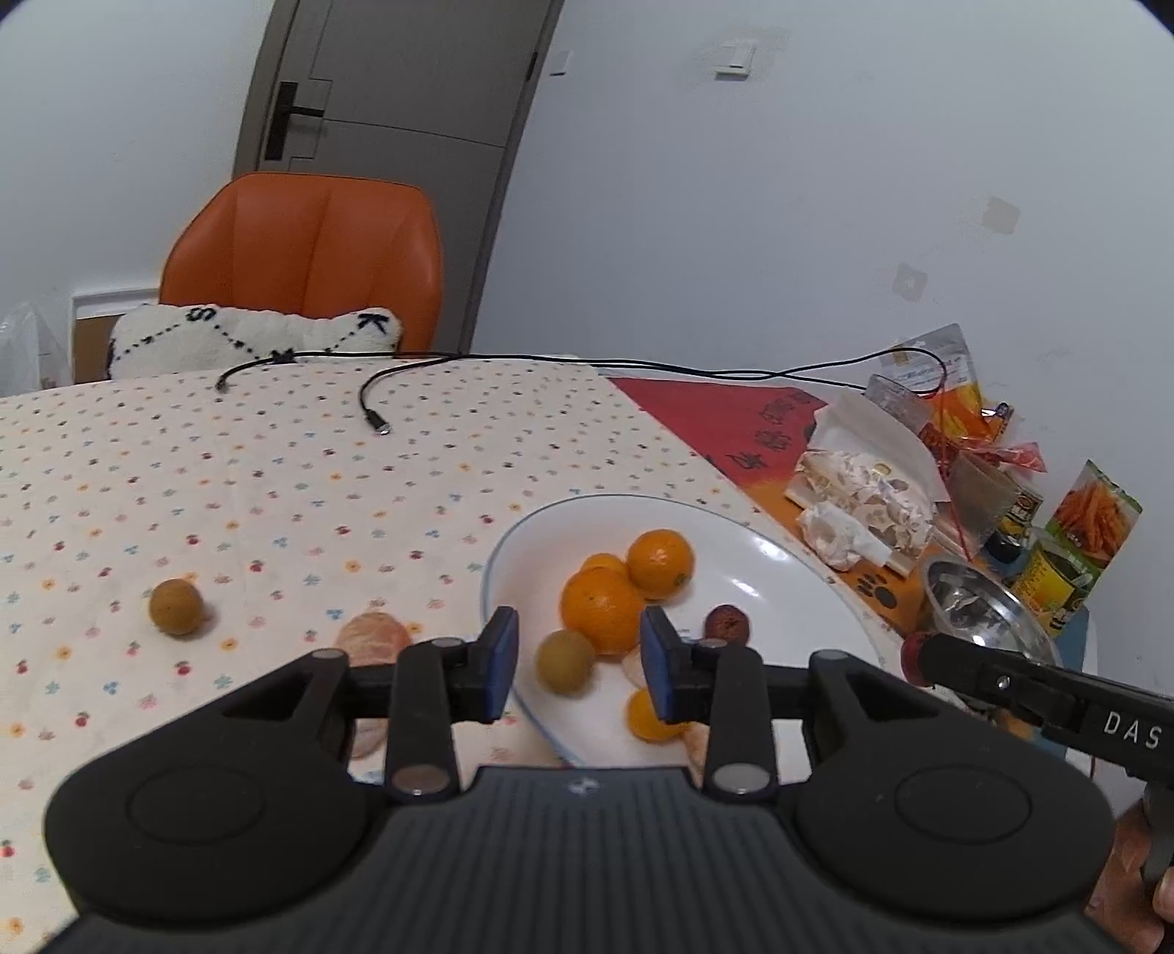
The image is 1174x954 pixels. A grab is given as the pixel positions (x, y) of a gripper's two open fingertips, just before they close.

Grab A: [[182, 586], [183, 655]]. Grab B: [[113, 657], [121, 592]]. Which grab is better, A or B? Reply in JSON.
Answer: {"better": "A", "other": "misses"}

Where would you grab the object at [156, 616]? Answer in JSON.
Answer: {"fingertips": [[138, 602], [220, 636]]}

